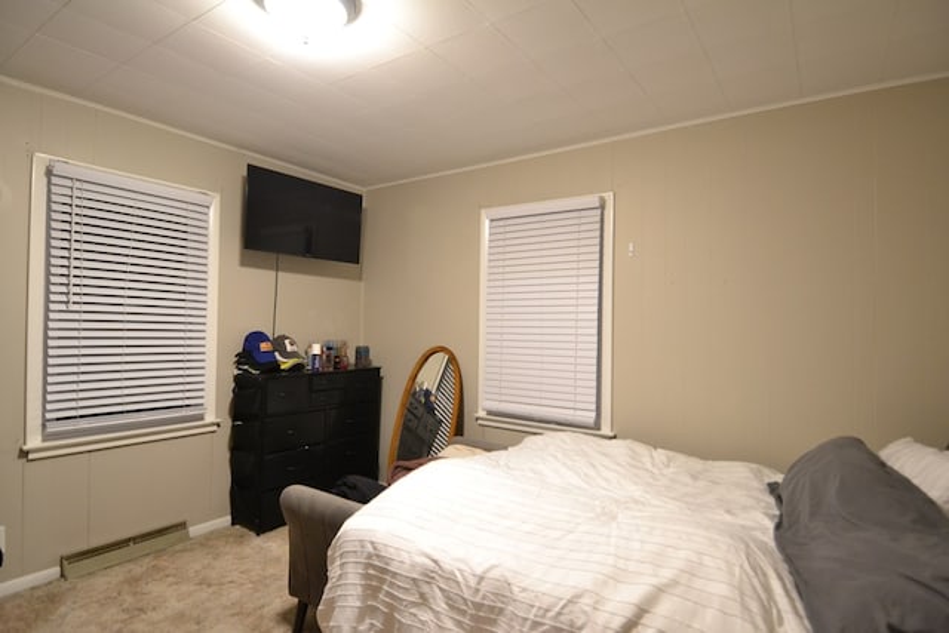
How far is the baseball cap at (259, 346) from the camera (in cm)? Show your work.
Opposite edges: (241, 352), (275, 352)
Physical span ≈ 23.0 cm
Apparent span = 275 − 241 = 34 px
Focal length ≈ 480 px
Depth = focal length × physical span / apparent span = 480 × 23.0 / 34 = 324.7 cm
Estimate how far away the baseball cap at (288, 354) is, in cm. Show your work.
Opposite edges: (282, 334), (291, 369)
Physical span ≈ 25.6 cm
Apparent span = √((291 − 282)² + (369 − 334)²) = 36 px
Depth = focal length × physical span / apparent span = 480 × 25.6 / 36 = 341.3 cm
